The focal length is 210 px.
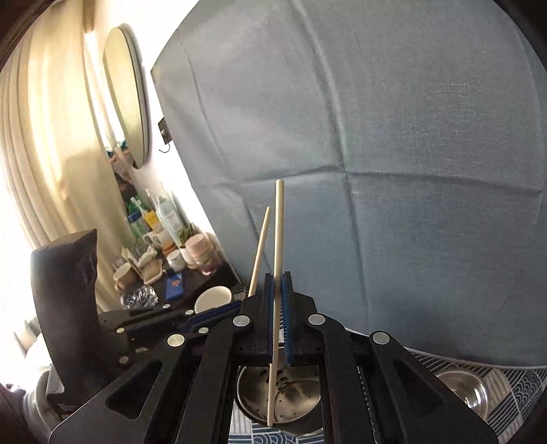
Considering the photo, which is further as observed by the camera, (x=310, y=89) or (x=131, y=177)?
(x=131, y=177)

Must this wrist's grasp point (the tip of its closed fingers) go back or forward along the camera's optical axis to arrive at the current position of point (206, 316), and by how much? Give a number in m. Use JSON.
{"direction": "forward", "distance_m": 0.024}

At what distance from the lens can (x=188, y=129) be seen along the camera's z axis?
34.0 centimetres

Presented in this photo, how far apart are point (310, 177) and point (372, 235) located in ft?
0.304

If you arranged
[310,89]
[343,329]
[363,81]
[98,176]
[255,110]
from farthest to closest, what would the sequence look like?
[98,176] → [255,110] → [310,89] → [363,81] → [343,329]

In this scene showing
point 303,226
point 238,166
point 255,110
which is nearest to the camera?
point 255,110

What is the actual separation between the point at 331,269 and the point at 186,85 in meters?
0.379

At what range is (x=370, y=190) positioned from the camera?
0.185m

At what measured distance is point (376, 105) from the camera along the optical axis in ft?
0.454

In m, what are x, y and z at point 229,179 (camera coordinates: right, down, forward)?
(-0.073, -0.079, 0.337)

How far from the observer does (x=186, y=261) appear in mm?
595

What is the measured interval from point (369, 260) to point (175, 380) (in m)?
0.234

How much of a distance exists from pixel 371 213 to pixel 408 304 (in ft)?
0.461

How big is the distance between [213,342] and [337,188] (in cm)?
18.8

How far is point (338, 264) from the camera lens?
0.273 meters

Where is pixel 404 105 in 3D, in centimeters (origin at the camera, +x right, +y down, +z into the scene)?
(10.4, -9.6, 12.2)

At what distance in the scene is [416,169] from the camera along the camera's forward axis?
143 mm

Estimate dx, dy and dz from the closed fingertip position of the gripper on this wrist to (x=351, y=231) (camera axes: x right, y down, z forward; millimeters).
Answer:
(87, -32, 98)

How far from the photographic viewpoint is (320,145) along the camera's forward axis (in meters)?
0.196

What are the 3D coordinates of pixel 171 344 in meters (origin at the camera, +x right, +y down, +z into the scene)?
(-0.037, 0.043, 0.061)

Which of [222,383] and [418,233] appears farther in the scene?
[418,233]

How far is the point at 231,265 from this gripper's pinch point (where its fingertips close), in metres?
0.458

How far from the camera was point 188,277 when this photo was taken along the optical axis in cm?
57.0

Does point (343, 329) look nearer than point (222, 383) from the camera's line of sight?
No

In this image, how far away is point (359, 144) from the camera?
0.168 m

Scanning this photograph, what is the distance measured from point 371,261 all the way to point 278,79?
0.231 metres

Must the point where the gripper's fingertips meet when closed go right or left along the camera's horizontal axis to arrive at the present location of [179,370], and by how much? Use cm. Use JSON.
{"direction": "left", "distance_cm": 3.2}
